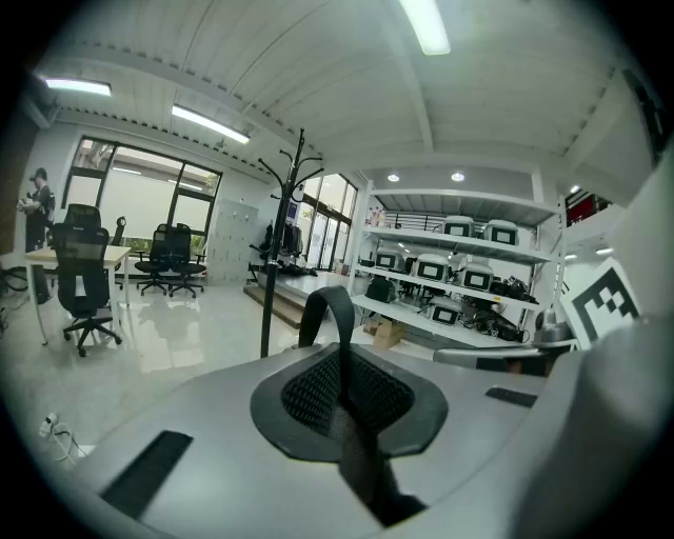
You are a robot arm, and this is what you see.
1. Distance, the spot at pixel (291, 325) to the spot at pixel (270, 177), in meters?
Approx. 3.799 m.
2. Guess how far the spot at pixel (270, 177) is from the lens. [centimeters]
Approx. 369.7 cm.
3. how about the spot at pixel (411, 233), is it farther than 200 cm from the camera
No.
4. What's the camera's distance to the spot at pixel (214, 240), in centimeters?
Approx. 271.6 cm.
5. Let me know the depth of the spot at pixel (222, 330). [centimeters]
Approx. 157.9 cm.
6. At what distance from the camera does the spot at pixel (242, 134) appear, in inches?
Approx. 63.7 in.
